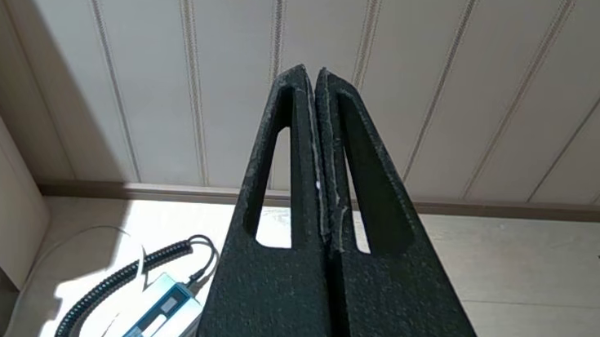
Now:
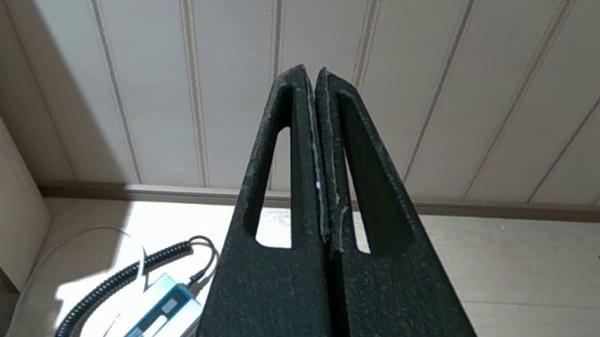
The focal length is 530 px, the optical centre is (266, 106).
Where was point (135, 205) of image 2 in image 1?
[134, 204]
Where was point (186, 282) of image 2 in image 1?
[186, 281]
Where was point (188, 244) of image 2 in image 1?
[188, 243]
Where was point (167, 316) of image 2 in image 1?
[167, 315]
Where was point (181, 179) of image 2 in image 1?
[181, 178]
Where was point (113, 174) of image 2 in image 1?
[112, 173]
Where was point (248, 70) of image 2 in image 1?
[248, 69]
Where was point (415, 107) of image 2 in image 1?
[415, 106]
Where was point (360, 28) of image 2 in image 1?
[360, 27]
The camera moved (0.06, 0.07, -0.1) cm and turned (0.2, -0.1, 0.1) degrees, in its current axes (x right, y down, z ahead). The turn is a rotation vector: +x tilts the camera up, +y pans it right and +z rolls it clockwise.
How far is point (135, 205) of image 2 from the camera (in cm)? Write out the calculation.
In image 1: (134, 204)
Lens distortion: small
Corrected for the turn = (134, 204) rotated by (-0.2, 0.1, -0.1) degrees = (135, 206)
Parallax in y = 206 - 205 = 1 px, too small to triangulate
Estimated depth ~ 79.6 cm
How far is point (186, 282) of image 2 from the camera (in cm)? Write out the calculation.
In image 1: (186, 281)
Lens distortion: small
Corrected for the turn = (186, 281) rotated by (-0.2, 0.1, -0.1) degrees = (187, 283)
Parallax in x = 187 - 186 = 1 px, too small to triangulate
Estimated depth ~ 67.8 cm
